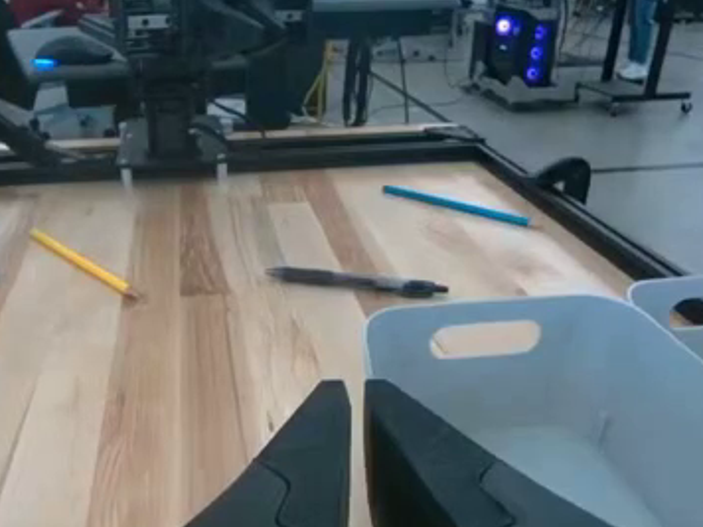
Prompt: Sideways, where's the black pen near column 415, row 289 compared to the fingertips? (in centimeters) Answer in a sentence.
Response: Laterally, the black pen near column 415, row 289 lies away from the gripper tips by 8.3cm right.

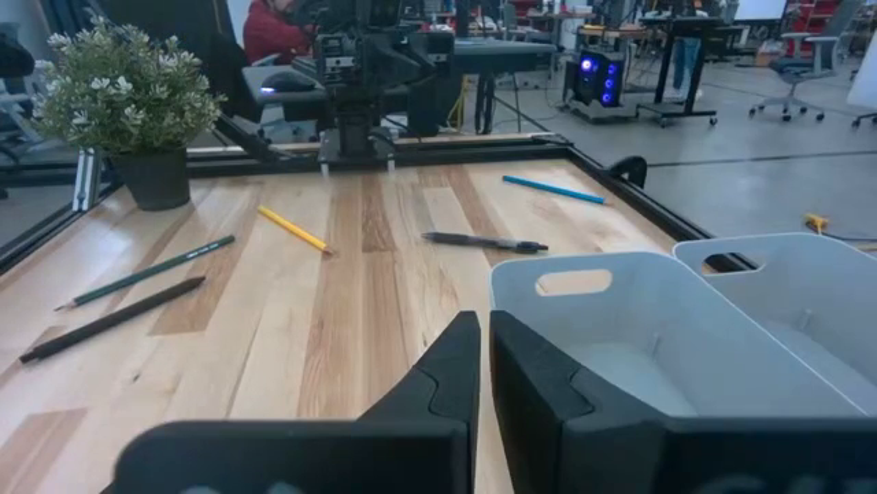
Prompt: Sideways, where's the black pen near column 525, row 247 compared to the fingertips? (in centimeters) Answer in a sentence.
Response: Laterally, the black pen near column 525, row 247 lies away from the gripper tips by 8.3cm right.

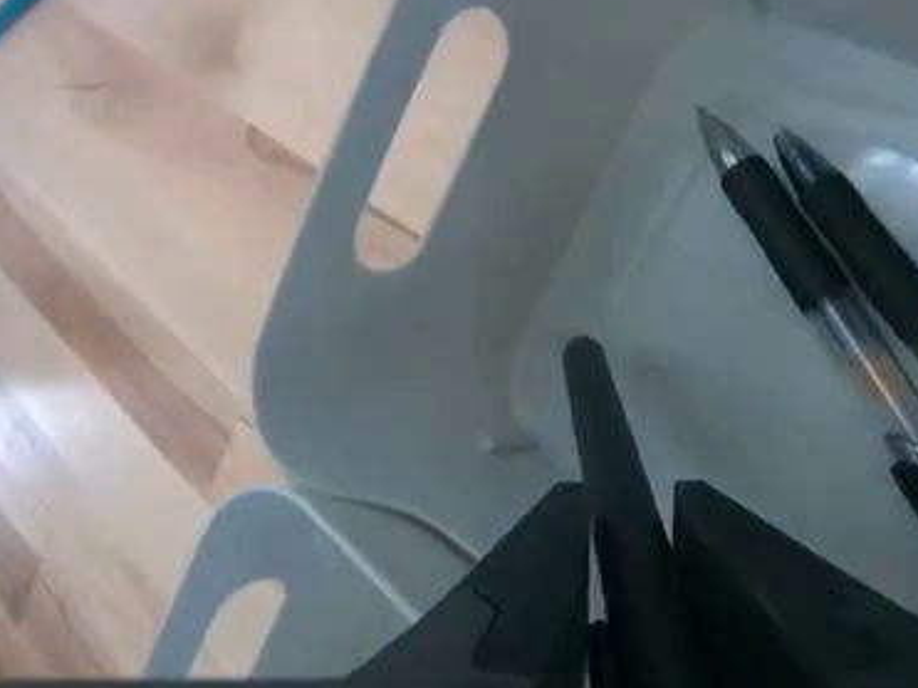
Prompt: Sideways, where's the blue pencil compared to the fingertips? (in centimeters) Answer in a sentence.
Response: Laterally, the blue pencil lies away from the gripper tips by 27.4cm left.

